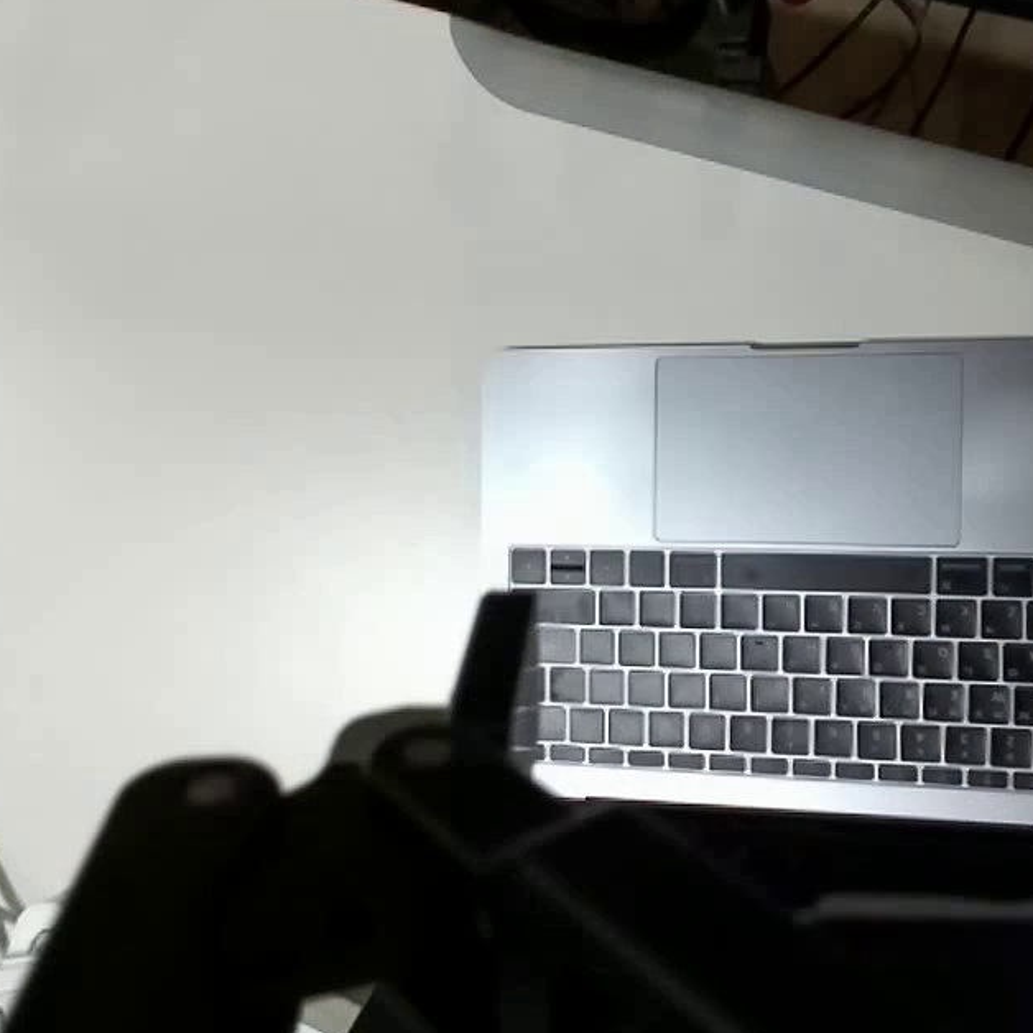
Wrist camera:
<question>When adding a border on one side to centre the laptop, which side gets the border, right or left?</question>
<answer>right</answer>
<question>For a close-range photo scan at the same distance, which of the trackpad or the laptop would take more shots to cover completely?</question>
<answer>the laptop</answer>
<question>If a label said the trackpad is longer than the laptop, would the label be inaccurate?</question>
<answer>yes</answer>
